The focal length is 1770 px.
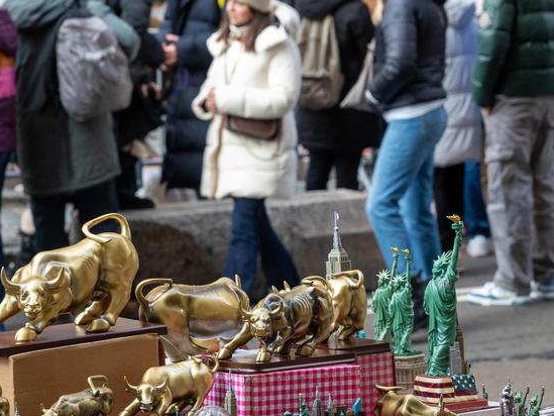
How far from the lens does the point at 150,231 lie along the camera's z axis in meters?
9.26

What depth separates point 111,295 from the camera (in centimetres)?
396

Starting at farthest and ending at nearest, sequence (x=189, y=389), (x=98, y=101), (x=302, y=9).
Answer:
(x=302, y=9) → (x=98, y=101) → (x=189, y=389)

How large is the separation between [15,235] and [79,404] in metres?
7.06

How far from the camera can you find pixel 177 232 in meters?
9.30

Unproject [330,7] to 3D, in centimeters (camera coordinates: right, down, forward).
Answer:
(31, -116, 1021)

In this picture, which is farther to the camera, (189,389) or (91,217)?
(91,217)

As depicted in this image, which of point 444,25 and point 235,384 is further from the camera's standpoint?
point 444,25

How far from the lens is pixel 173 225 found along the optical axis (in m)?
9.29

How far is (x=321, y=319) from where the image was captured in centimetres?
400

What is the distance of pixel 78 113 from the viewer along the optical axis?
8444 millimetres

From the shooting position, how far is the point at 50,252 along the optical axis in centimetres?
401

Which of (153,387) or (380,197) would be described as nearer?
(153,387)

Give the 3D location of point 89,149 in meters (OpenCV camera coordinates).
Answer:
(-0.91, -0.28, 8.54)

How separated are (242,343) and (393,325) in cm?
59

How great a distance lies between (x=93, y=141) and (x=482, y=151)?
3201mm

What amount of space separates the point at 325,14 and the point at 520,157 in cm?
166

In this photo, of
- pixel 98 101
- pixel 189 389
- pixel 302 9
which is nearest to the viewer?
pixel 189 389

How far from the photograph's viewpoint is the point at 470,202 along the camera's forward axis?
11.3 metres

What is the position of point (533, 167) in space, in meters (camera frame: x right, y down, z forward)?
(1.36, -0.22, 9.42)

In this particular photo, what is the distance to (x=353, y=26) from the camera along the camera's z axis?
33.5 feet

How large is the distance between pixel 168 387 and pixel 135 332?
230 mm

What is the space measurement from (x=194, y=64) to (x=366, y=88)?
103 cm
